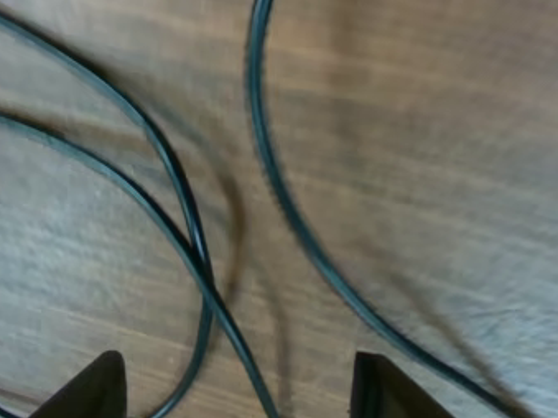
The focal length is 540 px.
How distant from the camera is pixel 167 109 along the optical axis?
0.126 m

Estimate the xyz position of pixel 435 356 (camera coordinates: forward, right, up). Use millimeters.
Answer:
(149, 42, -40)

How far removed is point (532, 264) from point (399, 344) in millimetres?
40

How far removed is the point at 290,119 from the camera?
0.406 ft

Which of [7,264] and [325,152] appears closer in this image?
[325,152]

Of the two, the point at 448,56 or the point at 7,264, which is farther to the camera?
the point at 7,264

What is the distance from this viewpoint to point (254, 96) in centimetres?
12.2

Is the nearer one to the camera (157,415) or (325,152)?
(325,152)

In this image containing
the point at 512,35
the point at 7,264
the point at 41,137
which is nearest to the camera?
the point at 512,35

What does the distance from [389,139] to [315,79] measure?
2.2cm

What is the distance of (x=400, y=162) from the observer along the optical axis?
4.93 inches

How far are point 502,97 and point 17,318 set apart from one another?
0.150 metres

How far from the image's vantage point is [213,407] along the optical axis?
0.169 m

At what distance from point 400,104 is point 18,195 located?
4.06 inches

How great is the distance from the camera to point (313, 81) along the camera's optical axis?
0.119 m

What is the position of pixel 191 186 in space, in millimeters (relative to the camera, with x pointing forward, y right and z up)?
(135, -22, 6)

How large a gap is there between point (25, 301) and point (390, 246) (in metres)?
0.110

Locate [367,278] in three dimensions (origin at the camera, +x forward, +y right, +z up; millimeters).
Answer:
(141, 23, -18)

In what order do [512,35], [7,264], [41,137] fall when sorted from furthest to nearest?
[7,264] → [41,137] → [512,35]

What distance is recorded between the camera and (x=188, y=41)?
0.118 m

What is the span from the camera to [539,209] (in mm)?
126

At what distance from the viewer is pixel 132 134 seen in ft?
0.427
